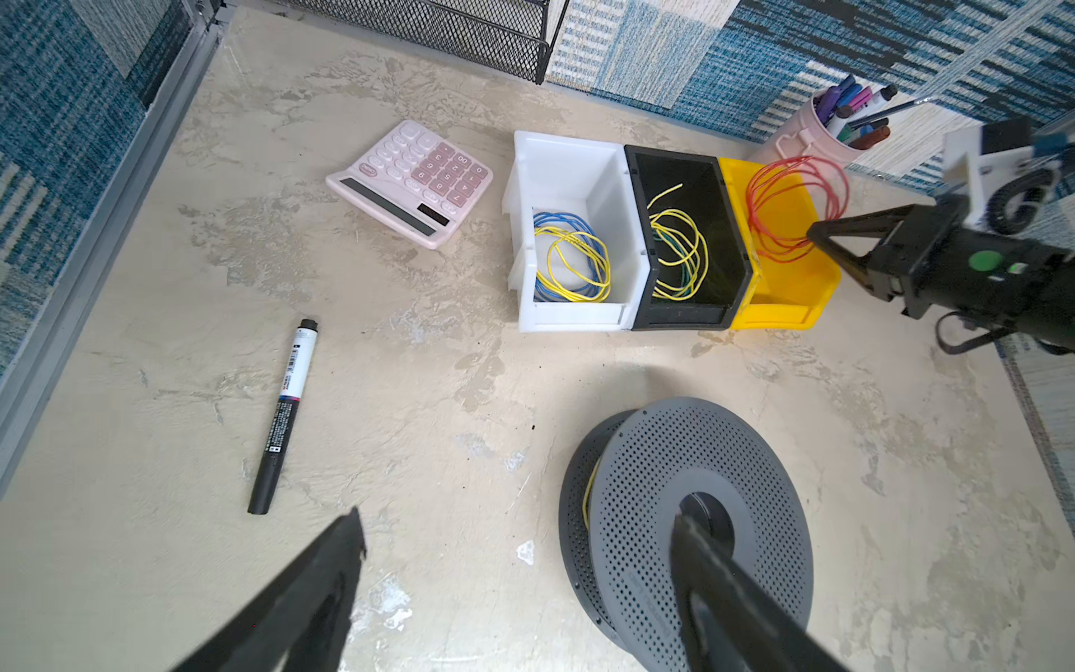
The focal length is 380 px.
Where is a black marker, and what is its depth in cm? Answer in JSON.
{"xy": [270, 467], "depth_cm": 28.9}
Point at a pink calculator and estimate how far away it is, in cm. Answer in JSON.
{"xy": [416, 180], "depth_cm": 39.4}
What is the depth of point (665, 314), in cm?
38.9
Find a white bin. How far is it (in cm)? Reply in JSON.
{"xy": [569, 176], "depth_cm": 41.6}
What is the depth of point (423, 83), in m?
0.473
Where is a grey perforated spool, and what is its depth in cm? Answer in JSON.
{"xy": [685, 446], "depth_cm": 31.7}
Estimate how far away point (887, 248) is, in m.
0.305
